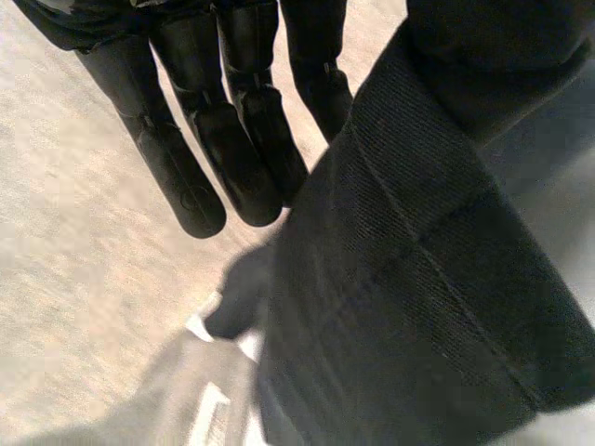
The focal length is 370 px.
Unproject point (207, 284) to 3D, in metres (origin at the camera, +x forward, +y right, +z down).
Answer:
(0.643, -0.160, 0.103)

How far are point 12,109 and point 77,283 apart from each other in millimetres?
276

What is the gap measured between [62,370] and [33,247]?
7.56 inches

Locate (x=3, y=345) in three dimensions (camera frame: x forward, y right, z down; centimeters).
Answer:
(52.3, -42.7, 17.2)

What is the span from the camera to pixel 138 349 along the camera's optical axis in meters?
0.59

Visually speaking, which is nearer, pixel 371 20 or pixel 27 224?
pixel 27 224

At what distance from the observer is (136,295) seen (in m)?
0.60

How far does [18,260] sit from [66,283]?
0.07 meters

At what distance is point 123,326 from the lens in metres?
0.59

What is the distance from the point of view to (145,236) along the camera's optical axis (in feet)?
1.98

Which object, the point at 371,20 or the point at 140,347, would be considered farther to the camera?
the point at 371,20

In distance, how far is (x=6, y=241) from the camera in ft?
1.73

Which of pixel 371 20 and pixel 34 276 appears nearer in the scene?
pixel 34 276

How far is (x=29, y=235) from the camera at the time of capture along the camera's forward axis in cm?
53.9

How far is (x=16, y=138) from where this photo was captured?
0.54 meters

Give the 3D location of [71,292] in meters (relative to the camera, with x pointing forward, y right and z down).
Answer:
(0.559, -0.351, 0.102)

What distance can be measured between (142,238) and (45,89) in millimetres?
267

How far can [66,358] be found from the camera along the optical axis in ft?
1.82

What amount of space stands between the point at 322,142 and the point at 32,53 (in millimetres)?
499

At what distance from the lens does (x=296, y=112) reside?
718 mm

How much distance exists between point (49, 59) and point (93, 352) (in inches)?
18.05
